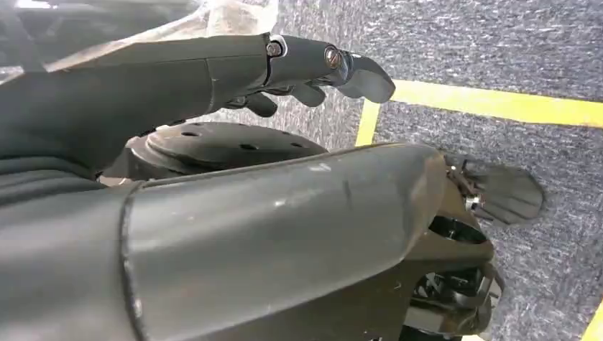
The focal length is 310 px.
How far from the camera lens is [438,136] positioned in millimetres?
605

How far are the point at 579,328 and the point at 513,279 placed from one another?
4.07 inches

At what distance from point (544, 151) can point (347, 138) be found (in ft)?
1.341

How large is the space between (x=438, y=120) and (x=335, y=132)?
0.271 metres

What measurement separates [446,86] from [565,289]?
1.302 ft

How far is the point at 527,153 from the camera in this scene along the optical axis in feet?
1.654

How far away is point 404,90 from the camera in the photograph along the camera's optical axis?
2.125 feet

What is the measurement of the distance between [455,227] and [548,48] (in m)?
0.427

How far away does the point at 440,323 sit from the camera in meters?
0.195

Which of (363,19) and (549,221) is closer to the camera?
(549,221)

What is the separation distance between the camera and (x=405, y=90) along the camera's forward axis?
0.644m

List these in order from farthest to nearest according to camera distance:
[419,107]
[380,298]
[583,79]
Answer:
[419,107] → [583,79] → [380,298]

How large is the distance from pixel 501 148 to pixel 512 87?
105mm

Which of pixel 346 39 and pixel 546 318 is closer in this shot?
pixel 546 318

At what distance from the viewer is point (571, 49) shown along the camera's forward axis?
0.462 m

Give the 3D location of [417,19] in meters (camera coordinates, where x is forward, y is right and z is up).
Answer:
(0.619, 0.235, 0.308)

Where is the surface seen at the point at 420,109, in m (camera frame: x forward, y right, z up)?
(0.626, 0.243, 0.125)

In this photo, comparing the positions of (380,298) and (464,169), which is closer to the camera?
(380,298)

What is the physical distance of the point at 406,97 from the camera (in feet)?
2.118

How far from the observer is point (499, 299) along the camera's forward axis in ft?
1.779

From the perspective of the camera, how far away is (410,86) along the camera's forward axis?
2.092 feet

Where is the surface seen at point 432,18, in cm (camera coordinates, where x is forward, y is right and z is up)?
(60.0, 25.8, 30.1)

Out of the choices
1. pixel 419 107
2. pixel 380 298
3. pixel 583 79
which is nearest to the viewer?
pixel 380 298
